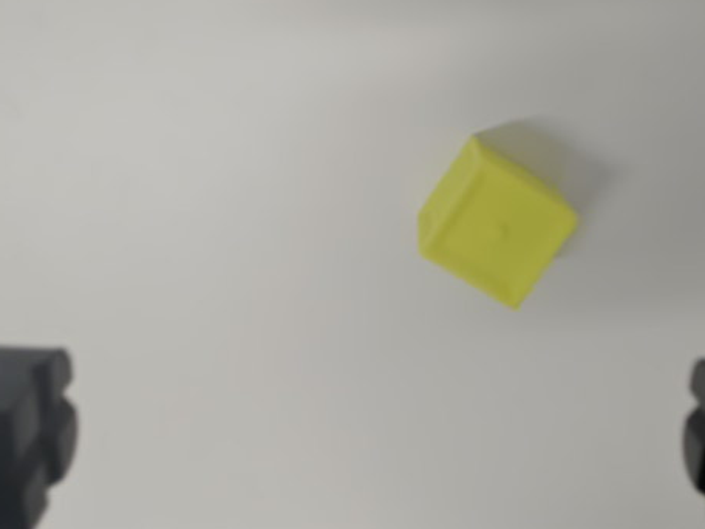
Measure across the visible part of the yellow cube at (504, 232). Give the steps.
Actual size ≈ 6.7 cm
Endpoints: (436, 187), (548, 262)
Size in the image = √((548 − 436)² + (262 − 187)²) = 135 px
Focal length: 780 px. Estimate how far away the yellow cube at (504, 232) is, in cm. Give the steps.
Depth = focal length × actual size ÷ size in the image = 780 × 6.7 ÷ 135 = 38.7 cm
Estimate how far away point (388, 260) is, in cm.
41.8
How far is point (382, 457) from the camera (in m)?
0.444
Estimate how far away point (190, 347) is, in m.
0.431
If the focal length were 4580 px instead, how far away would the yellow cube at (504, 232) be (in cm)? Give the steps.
Depth = focal length × actual size ÷ size in the image = 4580 × 6.7 ÷ 135 = 227.3 cm
